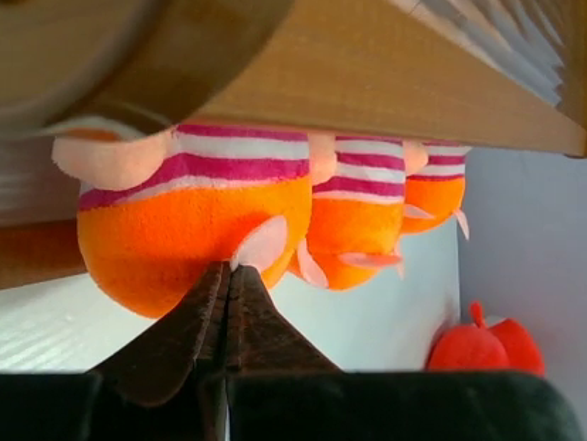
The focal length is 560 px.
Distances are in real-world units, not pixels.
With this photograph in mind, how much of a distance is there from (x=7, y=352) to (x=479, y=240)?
2.228 ft

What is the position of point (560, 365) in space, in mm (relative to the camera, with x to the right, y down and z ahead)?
(352, 191, 759)

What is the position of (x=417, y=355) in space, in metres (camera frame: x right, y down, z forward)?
(0.131, 0.144, 0.604)

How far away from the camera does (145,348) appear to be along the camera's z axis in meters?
0.087

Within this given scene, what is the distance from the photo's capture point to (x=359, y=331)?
1.548 feet

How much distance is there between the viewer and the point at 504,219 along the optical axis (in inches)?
29.58

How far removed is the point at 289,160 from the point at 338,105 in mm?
81

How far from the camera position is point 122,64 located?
0.037 metres

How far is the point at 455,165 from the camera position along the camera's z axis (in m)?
0.357

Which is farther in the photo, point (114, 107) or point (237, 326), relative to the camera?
point (237, 326)

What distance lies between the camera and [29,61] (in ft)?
0.126

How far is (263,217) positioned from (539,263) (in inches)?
26.88

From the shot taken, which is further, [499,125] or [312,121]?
[499,125]

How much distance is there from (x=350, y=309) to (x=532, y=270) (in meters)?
0.398

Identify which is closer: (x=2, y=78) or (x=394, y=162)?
(x=2, y=78)

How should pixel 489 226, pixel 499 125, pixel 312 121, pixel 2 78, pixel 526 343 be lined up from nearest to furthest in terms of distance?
pixel 2 78 → pixel 312 121 → pixel 499 125 → pixel 526 343 → pixel 489 226

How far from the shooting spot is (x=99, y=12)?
0.036 m

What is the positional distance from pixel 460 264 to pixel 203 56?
78.9cm

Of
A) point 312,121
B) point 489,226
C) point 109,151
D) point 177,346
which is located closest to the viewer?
point 312,121

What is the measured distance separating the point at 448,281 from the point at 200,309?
2.081ft

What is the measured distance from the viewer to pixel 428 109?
0.340 ft

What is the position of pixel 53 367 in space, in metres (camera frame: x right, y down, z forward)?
(-0.095, 0.058, 0.213)

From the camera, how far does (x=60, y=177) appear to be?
0.683 ft
